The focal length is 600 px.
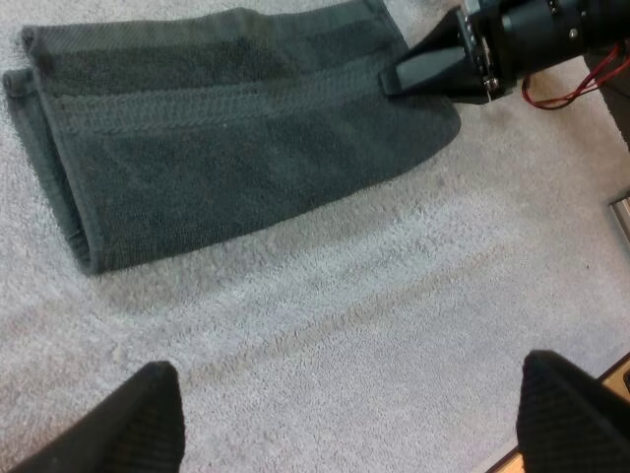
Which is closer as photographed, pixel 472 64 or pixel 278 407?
pixel 278 407

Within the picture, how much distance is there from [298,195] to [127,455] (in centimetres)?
32.1

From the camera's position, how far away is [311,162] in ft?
1.324

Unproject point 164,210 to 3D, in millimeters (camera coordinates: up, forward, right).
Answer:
(21, 344, -93)

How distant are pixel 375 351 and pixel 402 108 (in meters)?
0.188

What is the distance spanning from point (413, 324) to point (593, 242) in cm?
22.3

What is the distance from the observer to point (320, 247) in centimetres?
39.1

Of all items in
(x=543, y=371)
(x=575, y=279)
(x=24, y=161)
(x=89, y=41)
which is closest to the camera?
(x=543, y=371)

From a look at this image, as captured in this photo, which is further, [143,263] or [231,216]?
[231,216]

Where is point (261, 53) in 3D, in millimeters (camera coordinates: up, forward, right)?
(133, 413, -45)

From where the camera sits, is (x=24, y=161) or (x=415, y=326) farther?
(x=415, y=326)

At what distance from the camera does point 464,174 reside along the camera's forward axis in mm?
479

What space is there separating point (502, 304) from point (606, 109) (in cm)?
28.5

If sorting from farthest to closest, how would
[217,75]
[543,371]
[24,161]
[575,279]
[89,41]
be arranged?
[575,279]
[217,75]
[89,41]
[24,161]
[543,371]

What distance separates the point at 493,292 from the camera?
17.97 inches

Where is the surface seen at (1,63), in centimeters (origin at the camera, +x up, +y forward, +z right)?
(9.9, 32.6, -17.6)

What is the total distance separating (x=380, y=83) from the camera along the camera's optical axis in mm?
453

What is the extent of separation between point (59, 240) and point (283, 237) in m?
0.130

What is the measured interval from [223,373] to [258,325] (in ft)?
0.115

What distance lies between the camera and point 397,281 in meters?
0.414

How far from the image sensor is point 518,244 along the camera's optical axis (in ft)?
1.593

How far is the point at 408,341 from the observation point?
0.404 m

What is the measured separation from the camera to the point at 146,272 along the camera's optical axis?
330 mm
